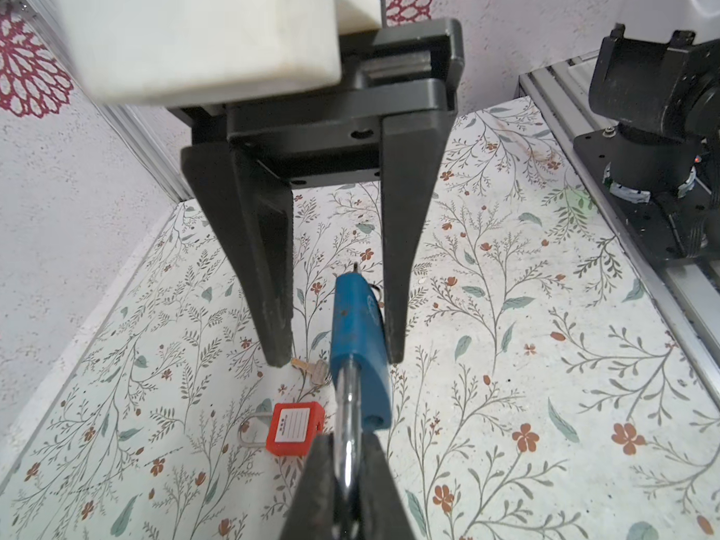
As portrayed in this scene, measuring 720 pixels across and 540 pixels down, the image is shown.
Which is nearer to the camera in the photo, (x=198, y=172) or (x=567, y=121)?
(x=198, y=172)

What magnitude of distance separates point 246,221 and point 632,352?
0.311m

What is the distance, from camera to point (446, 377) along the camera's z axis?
318 mm

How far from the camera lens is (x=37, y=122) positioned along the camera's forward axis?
0.538 m

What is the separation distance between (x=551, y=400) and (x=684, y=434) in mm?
76

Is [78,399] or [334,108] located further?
[78,399]

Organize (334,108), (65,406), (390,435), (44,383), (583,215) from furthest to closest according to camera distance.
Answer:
(44,383), (65,406), (583,215), (390,435), (334,108)

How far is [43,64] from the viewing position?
1.822 feet

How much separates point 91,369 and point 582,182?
689mm

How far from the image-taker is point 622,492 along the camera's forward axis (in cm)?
23.7

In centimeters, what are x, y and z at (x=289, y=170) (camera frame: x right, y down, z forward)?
(-3.2, -4.2, 15.3)

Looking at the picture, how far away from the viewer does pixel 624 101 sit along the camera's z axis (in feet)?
0.987

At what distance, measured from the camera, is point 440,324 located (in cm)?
35.3

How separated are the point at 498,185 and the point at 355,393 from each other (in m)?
0.419

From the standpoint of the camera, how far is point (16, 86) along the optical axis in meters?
0.515

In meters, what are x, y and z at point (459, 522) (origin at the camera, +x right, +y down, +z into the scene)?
(0.068, 0.163, 0.252)

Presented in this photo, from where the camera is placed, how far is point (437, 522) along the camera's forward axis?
0.838ft

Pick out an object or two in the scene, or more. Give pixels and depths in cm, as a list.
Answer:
- shackle (347, 403): 9.0 cm
- blue padlock (359, 343): 10.1 cm
- counter (522, 376): 29.9 cm
